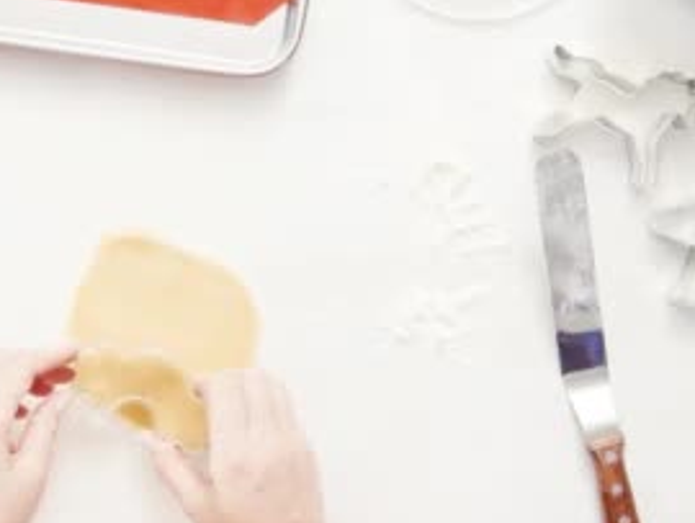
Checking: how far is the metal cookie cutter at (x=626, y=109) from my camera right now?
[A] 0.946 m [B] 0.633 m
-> A
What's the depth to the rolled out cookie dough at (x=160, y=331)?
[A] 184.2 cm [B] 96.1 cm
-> B
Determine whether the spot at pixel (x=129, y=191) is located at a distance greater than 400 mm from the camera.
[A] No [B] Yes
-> B
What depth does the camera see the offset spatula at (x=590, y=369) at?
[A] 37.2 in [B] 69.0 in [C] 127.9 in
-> A
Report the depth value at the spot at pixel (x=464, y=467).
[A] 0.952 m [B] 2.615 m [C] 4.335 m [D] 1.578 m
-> A
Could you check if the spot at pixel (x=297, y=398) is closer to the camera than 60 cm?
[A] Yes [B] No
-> B
